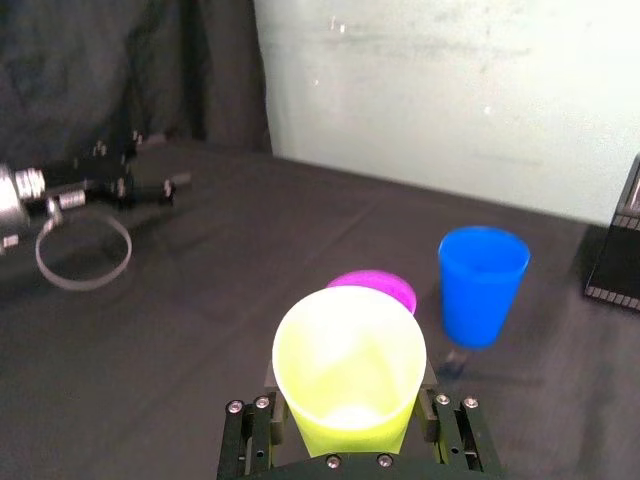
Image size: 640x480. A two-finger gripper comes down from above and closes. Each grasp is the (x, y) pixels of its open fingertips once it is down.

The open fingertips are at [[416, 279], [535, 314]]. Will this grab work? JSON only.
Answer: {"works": true}

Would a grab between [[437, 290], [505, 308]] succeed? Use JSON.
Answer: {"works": false, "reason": "too_narrow"}

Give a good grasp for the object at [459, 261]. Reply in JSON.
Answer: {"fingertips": [[424, 272], [537, 292]]}

